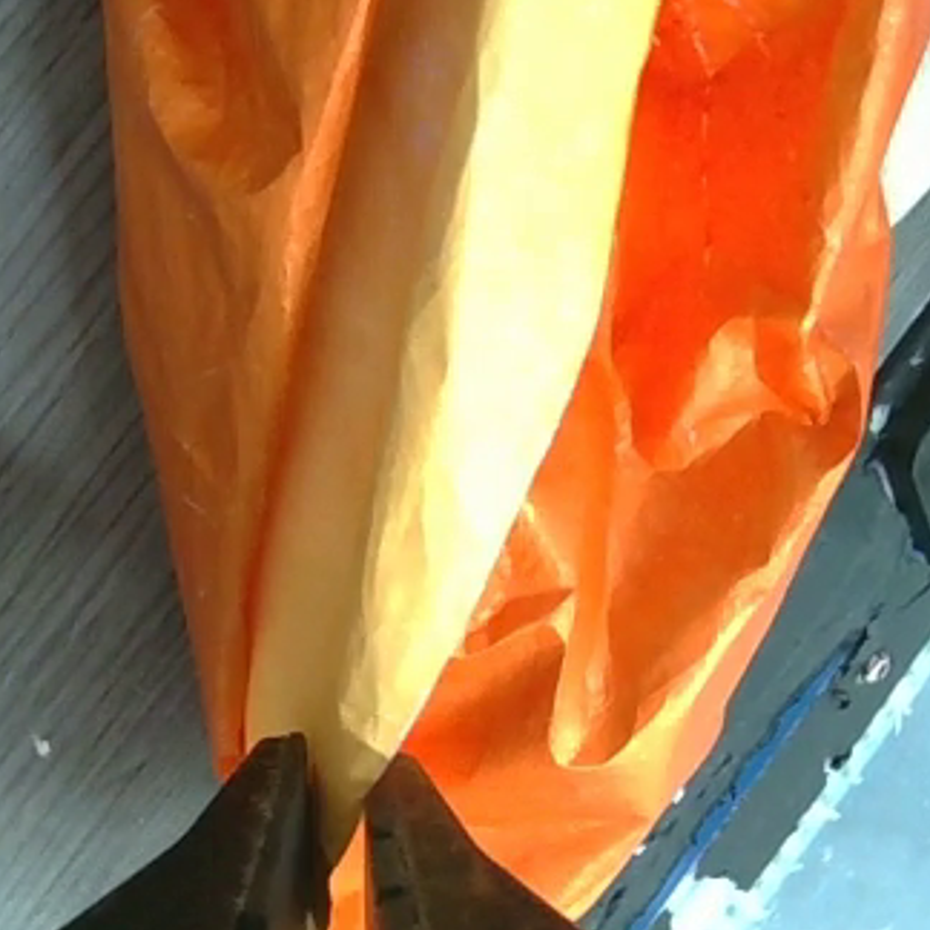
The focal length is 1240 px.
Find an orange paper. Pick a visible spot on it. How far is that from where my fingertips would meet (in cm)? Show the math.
Where the fingertips would meet: pixel (323, 759), depth: about 14.9 cm
Orange paper: pixel (506, 130), depth: about 9.9 cm
Ahead = object depth - fingertip depth = 9.9 - 14.9 = -5.0 cm
Right of the fingertips: about 1.6 cm
Down from the fingertips: about -5.6 cm
Straight-line distance = sqrt(ahead^2 + right^2 + down^2) = sqrt((-5.0)^2 + 1.6^2 + (-5.6)^2) = 7.7 cm
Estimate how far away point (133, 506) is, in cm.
16.6
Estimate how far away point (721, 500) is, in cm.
14.5
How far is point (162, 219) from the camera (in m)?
0.123
